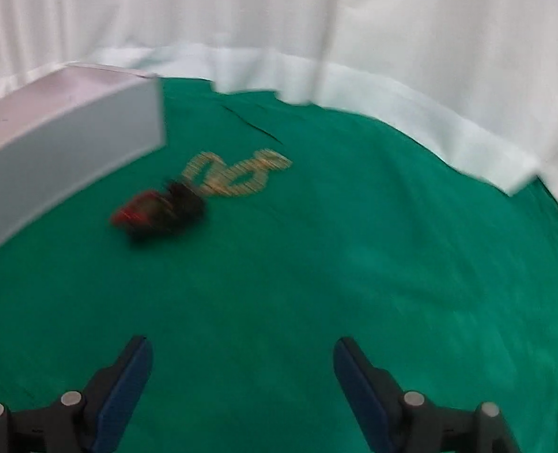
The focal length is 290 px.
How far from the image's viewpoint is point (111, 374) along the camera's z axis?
7.0 cm

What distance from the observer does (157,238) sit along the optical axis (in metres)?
0.23

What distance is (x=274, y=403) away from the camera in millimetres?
149

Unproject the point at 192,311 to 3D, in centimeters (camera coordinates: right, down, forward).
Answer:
(-5.9, 5.8, 18.7)

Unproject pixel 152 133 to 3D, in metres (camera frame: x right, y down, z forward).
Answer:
(-0.151, -0.119, 0.321)

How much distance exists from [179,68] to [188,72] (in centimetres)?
2.4

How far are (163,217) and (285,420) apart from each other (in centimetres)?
17.6

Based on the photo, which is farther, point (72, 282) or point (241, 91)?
point (241, 91)

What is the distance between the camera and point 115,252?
0.21 metres

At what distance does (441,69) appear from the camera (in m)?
0.37

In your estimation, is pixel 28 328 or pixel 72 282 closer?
pixel 28 328

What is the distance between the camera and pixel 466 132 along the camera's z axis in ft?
1.24

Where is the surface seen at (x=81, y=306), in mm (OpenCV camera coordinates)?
(-145, 57, 172)

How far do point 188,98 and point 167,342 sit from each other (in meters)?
0.43

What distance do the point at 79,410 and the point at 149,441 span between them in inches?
3.88

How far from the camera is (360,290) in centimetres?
21.8

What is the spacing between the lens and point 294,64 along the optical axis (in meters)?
0.43

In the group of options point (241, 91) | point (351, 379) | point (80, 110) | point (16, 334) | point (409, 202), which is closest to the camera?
point (351, 379)

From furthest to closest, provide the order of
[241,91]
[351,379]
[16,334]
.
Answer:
1. [241,91]
2. [16,334]
3. [351,379]

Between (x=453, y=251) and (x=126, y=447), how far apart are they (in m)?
0.32

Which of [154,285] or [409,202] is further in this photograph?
[409,202]

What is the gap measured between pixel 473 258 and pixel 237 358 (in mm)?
260

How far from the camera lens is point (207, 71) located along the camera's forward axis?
524 mm
